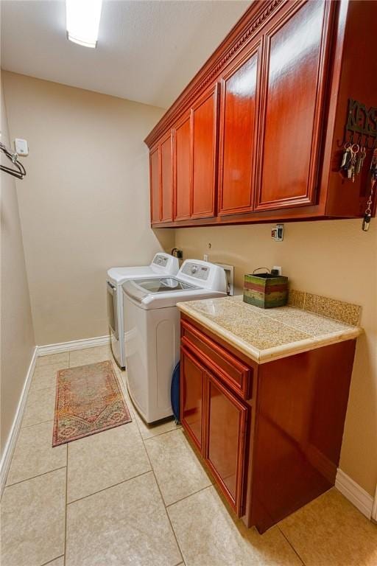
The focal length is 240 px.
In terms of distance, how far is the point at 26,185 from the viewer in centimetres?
232

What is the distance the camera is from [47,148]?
2354mm

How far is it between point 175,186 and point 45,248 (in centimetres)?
148

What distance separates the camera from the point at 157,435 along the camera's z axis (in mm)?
1605

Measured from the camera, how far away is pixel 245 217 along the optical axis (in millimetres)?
1349

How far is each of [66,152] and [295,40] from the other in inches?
88.2

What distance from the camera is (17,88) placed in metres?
2.17

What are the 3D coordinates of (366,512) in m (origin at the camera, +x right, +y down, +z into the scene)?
(0.84, 1.08, 1.15)

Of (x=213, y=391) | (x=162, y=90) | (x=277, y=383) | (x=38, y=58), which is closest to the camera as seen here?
(x=277, y=383)

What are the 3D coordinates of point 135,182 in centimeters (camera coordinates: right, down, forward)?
(-60, -115, 278)

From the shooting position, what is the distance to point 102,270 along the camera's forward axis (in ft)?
9.09

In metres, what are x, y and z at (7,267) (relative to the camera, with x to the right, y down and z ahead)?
(-1.32, -0.12, 1.77)

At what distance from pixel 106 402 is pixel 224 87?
7.59 ft

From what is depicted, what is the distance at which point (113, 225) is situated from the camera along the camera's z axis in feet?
9.02

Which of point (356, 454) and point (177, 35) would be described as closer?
point (356, 454)

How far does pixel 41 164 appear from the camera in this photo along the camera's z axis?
2355 mm

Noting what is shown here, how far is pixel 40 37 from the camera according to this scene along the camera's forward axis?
174 centimetres

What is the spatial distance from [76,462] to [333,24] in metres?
2.31

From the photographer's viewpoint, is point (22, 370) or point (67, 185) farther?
point (67, 185)

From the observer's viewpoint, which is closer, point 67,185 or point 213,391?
point 213,391

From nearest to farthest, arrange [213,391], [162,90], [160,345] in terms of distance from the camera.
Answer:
[213,391]
[160,345]
[162,90]

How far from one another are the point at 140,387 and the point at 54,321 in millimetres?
1500

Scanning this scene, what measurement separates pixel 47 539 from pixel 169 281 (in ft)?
5.36
